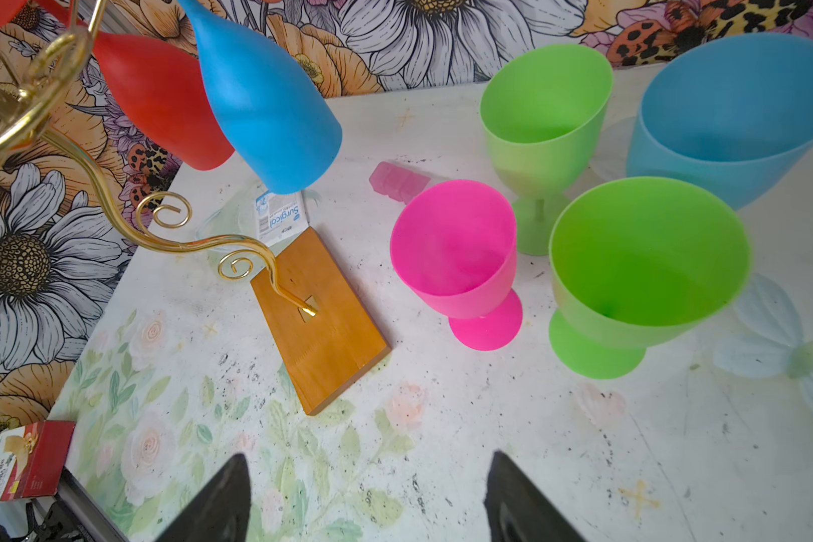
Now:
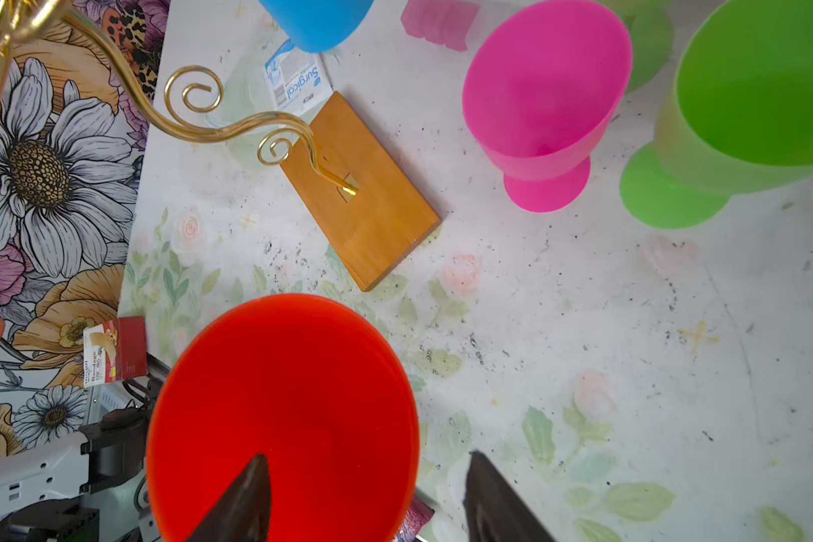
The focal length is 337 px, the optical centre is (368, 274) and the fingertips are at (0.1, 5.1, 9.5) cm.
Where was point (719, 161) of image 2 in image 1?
[596, 314]
